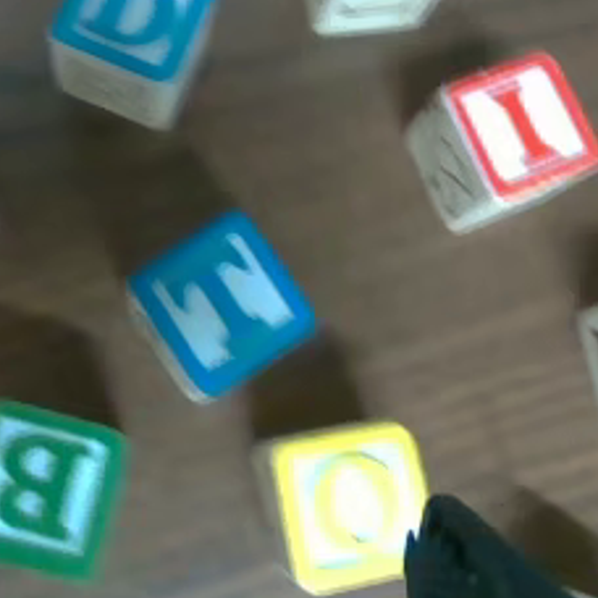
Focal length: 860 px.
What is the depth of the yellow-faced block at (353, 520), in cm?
16.6
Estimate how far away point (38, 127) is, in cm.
21.4
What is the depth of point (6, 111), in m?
0.21
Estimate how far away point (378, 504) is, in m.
0.17
